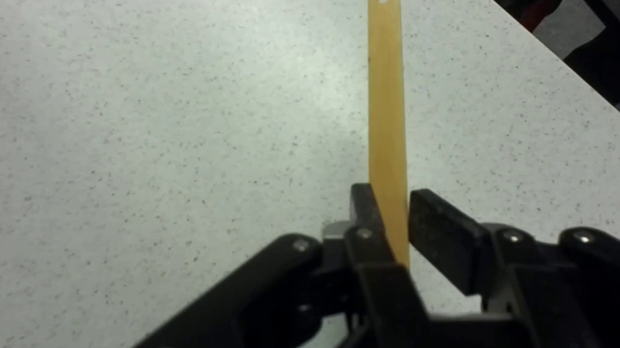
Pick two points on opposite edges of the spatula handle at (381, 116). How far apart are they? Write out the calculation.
True span: about 1.3 cm
Edges: (368, 117), (404, 115)
Span in the image = sqrt((404 - 368)^2 + (117 - 115)^2) = 36 px
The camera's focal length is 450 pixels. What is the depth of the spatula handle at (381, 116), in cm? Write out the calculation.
Depth = focal length * true span / span in the image = 450 * 1.3 / 36 = 16.2 cm
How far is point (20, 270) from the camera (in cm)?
24.5
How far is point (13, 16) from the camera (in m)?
0.290
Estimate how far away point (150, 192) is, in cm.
25.7
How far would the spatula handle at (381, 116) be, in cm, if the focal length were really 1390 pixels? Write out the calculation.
Depth = focal length * true span / span in the image = 1390 * 1.3 / 36 = 50.2 cm
